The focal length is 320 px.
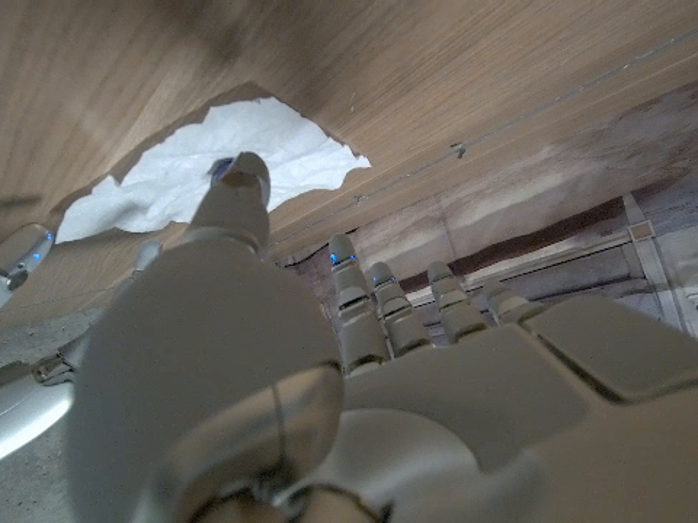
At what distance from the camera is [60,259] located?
34.7 centimetres

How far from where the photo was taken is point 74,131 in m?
0.165

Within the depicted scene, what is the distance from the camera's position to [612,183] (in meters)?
0.515

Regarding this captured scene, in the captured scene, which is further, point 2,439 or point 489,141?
point 489,141

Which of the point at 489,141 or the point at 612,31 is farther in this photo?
the point at 489,141

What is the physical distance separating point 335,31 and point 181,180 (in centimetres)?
15.3

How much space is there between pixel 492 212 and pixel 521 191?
64 mm

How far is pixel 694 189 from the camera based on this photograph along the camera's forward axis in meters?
0.450

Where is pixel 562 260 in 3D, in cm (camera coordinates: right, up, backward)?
(38.3, 0.1, -56.4)

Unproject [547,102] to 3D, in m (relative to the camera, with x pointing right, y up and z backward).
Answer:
(0.214, 0.157, -0.343)

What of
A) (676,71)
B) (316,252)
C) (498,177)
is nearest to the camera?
(676,71)

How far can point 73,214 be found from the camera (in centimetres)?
22.6

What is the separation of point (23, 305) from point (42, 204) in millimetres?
415

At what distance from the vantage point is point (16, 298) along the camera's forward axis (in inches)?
17.66

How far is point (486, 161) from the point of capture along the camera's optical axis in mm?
551

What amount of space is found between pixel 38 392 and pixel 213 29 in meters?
0.231

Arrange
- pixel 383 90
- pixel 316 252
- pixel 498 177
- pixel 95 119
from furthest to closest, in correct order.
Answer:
pixel 316 252 > pixel 498 177 > pixel 383 90 > pixel 95 119

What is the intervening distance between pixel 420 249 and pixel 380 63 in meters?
0.604

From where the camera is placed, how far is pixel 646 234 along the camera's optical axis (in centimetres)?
48.3

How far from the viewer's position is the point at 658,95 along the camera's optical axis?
47.5 centimetres

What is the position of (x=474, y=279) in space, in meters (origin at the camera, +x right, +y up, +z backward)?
(0.271, -0.036, -0.683)

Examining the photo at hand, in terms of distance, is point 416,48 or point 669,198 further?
point 669,198

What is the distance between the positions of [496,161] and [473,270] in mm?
213
